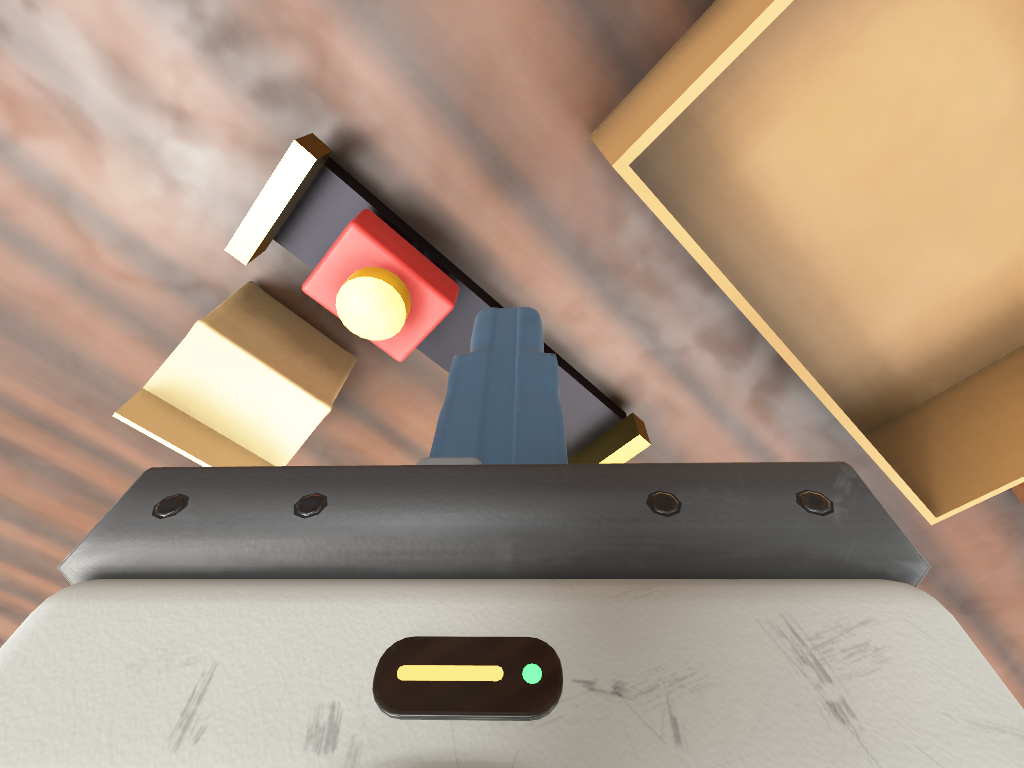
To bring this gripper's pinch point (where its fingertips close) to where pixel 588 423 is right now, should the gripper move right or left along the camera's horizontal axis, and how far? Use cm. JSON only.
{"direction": "right", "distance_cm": 3.7}

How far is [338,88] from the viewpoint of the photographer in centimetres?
17.1

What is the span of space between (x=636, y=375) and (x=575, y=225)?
7.6cm

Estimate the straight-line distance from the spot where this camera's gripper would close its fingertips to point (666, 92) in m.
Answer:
0.08

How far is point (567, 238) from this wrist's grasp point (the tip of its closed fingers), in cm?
5.8

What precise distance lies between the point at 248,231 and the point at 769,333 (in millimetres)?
175

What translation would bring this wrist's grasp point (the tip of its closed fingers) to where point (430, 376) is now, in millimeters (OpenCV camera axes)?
(-37, 12, 71)

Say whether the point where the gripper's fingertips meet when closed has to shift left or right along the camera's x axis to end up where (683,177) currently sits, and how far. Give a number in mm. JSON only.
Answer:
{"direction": "right", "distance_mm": 62}

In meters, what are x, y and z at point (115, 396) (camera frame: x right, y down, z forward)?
(-0.192, 0.006, 0.244)

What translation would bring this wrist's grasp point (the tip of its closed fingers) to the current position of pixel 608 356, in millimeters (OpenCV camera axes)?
(44, 4, 63)

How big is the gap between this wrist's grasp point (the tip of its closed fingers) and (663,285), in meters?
0.08

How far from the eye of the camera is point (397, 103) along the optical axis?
0.567ft

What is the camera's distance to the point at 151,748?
1.84 inches

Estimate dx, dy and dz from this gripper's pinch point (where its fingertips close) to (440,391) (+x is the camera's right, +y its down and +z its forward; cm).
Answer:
(-3.3, 1.9, 7.5)

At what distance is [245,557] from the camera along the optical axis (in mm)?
65

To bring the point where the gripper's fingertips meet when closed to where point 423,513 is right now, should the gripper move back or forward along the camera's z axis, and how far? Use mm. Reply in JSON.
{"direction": "back", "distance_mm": 92}

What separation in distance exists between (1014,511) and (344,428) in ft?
1.19

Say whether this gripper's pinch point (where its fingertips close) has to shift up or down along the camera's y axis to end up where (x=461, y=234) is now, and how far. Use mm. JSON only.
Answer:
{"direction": "up", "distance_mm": 43}

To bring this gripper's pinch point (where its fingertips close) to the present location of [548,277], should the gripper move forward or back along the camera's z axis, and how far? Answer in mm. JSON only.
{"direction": "forward", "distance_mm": 43}

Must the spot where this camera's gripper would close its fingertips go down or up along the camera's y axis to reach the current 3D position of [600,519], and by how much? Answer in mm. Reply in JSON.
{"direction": "down", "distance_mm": 34}
